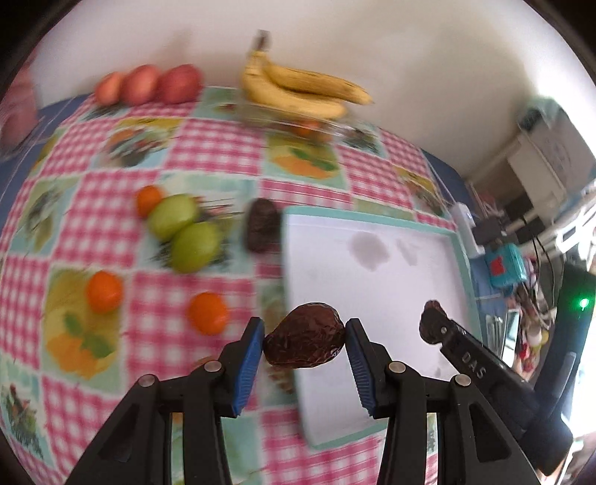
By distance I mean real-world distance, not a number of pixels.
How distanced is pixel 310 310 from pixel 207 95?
1.353ft

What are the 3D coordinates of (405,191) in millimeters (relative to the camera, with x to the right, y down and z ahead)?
(177, -121, 348)

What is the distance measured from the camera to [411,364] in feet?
0.765

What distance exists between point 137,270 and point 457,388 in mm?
245

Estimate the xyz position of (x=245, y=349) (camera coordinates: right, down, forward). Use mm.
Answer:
(-23, 35, 85)

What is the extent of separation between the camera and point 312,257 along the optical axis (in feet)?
0.790

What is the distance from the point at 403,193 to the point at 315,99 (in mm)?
206

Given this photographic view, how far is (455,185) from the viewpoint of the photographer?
480 mm

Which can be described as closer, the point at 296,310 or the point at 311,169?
the point at 296,310

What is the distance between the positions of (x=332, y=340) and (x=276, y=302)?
112 millimetres

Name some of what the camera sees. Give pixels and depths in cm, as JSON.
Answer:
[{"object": "white tray", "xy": [373, 276], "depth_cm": 25.9}, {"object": "wrinkled dark avocado", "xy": [304, 336], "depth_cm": 10.8}]

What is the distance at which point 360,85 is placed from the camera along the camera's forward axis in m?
0.347

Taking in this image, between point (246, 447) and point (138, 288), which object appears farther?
point (138, 288)

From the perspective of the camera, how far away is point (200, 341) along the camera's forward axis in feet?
0.580

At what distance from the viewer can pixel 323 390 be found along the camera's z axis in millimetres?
192

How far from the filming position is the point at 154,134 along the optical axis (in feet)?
0.760

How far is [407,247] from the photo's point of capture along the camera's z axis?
29.9 cm

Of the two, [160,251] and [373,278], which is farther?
[373,278]
